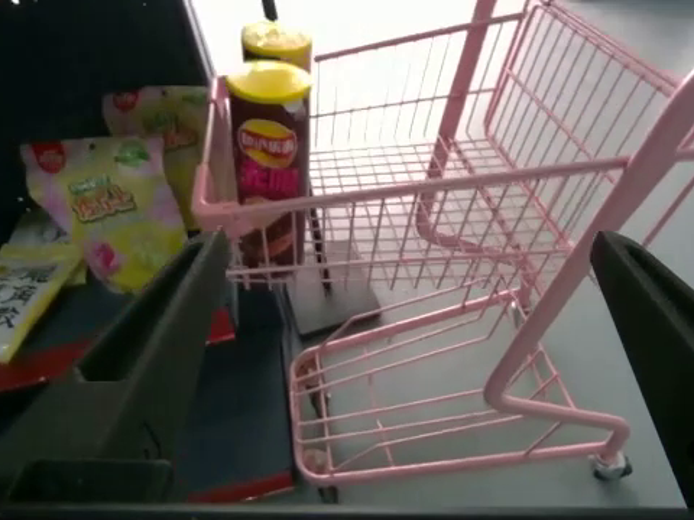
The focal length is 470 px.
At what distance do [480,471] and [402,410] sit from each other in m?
0.20

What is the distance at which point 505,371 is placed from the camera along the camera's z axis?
0.59 metres

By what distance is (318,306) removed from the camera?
49.38 inches

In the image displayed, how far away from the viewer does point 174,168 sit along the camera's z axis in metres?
0.70

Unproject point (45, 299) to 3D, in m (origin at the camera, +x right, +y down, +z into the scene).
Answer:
(-0.388, 0.051, 0.631)

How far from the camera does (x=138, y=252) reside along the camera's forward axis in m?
0.62

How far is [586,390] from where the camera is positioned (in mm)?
1085

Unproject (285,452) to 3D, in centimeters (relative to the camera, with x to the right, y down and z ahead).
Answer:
(-11.2, 35.6, 88.0)

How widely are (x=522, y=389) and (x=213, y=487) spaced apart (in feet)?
2.28

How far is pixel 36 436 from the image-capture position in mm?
67

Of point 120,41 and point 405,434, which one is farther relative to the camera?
point 405,434

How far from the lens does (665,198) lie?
1.54m

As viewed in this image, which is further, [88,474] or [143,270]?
[143,270]

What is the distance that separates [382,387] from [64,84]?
0.84m

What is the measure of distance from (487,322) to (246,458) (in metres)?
0.66

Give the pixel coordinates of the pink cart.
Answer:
(389,182)

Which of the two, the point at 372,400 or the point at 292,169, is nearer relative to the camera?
the point at 292,169

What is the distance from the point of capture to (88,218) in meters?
0.59
